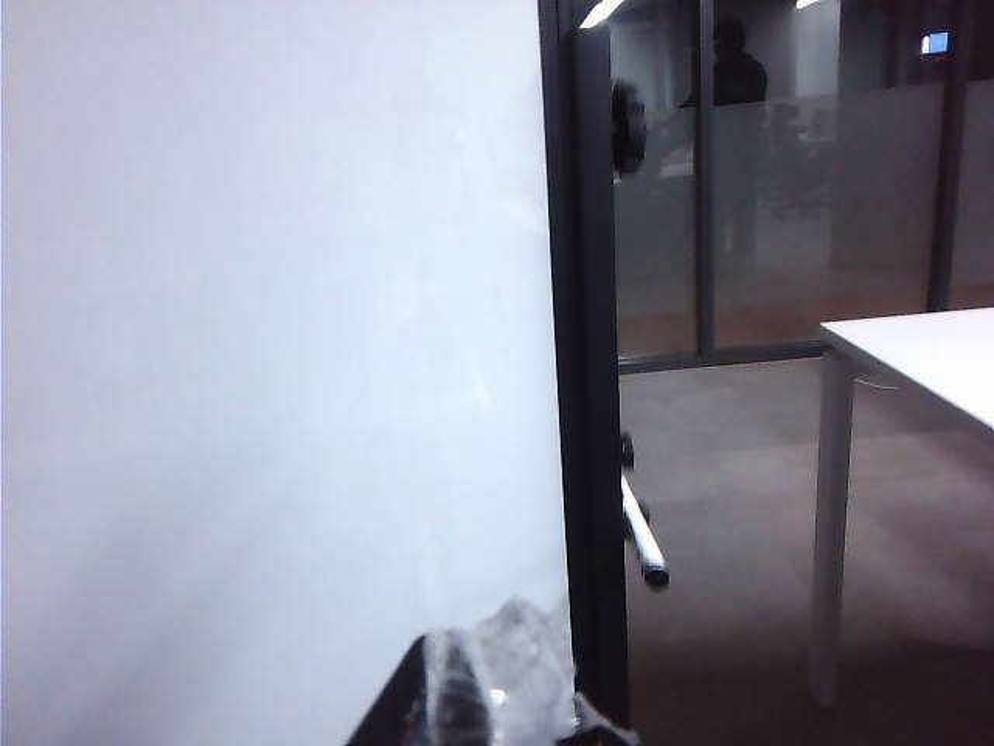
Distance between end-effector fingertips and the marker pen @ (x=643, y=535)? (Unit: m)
0.382
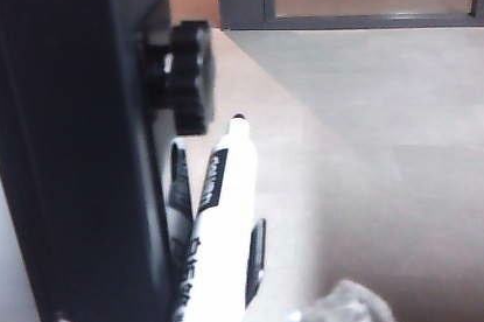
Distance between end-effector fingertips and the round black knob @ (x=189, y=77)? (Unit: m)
0.044
